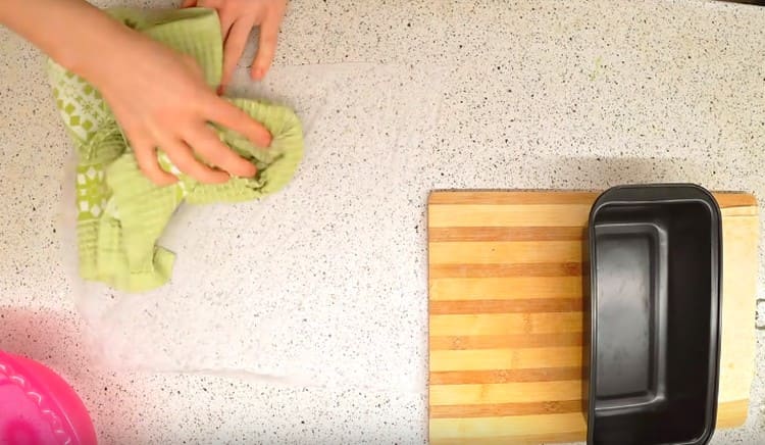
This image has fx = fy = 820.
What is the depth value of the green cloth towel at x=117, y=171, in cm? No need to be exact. That's 76 cm.
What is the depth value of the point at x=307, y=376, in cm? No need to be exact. That's 82 cm.
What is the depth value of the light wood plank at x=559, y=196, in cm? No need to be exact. That's 83 cm.
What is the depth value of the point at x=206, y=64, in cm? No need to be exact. That's 78 cm.
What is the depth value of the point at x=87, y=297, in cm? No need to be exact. That's 81 cm.
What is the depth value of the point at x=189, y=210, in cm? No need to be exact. That's 81 cm.
